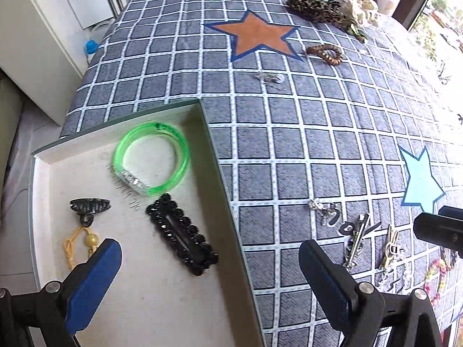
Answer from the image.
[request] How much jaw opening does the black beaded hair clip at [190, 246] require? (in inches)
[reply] ~1.2 inches
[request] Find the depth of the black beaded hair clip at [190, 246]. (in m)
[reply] ~0.194 metres
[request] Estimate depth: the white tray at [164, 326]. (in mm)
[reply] ~175 millimetres
